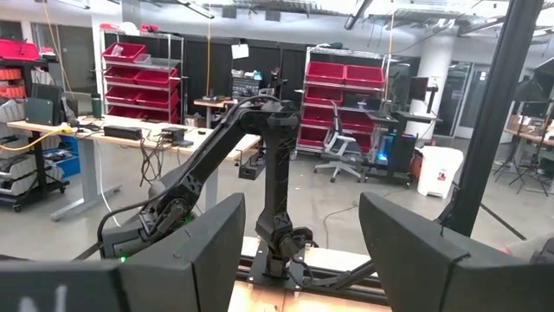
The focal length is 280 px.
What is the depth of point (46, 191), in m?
2.59
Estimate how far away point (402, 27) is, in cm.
458.0
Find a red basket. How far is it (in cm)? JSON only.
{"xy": [324, 72], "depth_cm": 437.9}
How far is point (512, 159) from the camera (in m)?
4.67
